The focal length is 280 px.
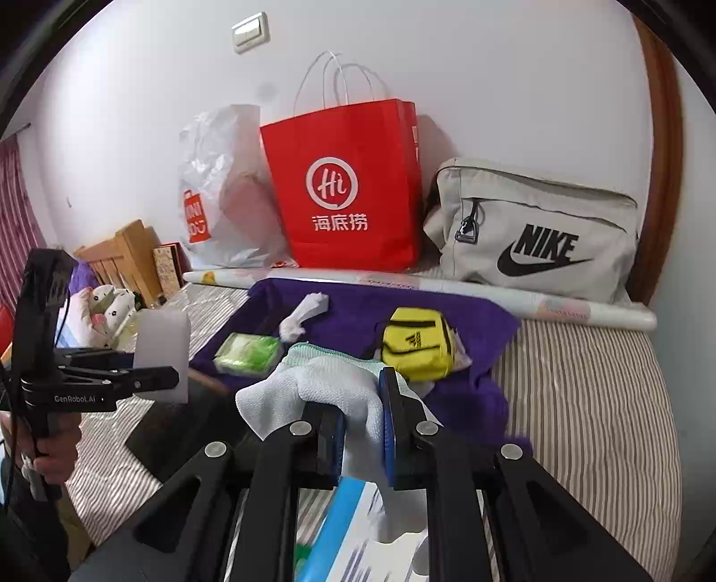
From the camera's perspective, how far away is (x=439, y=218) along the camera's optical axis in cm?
39.2

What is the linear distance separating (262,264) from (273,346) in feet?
0.734

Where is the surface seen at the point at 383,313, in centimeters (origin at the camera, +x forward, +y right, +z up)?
(35.8, 2.5, -1.1)

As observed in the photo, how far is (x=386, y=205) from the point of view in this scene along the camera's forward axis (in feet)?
1.255

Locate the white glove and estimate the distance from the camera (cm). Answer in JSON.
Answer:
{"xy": [313, 389], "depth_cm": 9.4}

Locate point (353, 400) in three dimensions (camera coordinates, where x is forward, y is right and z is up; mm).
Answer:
(93, -4, -34)

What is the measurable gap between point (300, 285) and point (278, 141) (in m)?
0.234

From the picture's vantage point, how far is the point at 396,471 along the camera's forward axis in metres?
0.063

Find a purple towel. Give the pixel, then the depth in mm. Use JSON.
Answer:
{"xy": [358, 313], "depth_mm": 370}

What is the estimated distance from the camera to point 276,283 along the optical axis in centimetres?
41.3

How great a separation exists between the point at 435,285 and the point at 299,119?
313 millimetres

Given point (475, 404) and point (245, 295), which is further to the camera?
point (245, 295)

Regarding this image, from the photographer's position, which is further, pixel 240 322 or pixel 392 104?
pixel 240 322

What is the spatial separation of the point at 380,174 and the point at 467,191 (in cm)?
12.4

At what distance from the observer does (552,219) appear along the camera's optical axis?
0.943ft

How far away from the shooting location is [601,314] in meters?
0.273

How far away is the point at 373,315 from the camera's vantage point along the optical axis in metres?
0.362

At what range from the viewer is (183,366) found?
197 mm

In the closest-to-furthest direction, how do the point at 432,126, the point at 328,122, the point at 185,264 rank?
the point at 328,122 < the point at 432,126 < the point at 185,264
